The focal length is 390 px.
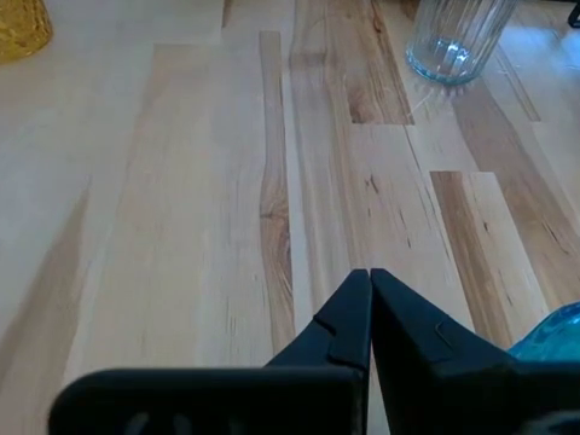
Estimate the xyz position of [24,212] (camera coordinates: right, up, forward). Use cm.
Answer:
(-13.2, 0.3, 21.1)

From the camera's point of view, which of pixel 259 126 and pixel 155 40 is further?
pixel 155 40

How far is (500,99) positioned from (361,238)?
171mm

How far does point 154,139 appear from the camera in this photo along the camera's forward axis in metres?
0.241

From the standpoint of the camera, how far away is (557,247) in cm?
21.1

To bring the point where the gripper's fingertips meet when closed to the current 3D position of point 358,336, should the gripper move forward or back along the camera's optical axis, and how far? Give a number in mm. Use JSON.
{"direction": "back", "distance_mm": 41}

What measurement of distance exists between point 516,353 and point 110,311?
0.165 meters

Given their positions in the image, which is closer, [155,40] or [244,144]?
[244,144]

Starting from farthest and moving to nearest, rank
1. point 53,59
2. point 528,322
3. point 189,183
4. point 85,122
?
point 53,59
point 85,122
point 189,183
point 528,322

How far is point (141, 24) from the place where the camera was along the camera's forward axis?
302 mm

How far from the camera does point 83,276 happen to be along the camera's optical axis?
0.635ft

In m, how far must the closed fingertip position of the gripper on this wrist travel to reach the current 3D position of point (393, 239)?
0.108

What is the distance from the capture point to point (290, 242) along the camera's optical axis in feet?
0.678

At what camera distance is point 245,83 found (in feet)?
0.892

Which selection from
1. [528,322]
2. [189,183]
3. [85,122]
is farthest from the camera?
[85,122]

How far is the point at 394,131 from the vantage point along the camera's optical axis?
25.5 cm

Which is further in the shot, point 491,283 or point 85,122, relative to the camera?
point 85,122

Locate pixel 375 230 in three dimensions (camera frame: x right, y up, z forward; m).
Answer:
(0.047, -0.007, 0.213)

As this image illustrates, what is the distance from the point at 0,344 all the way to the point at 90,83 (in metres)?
0.164

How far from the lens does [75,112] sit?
25.0cm

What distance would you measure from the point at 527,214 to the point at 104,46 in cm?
30.2

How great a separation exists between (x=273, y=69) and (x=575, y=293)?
9.36 inches

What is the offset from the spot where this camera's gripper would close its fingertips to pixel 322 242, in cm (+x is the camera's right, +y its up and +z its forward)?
(-0.5, 0.6, 10.0)

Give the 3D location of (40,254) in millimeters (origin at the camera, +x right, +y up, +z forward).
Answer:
(-117, -18, 198)

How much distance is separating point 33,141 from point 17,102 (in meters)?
0.036

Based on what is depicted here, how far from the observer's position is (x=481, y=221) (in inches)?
8.60

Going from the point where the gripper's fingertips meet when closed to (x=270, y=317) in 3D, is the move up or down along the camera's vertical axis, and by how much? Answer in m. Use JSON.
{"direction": "down", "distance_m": 0.028}
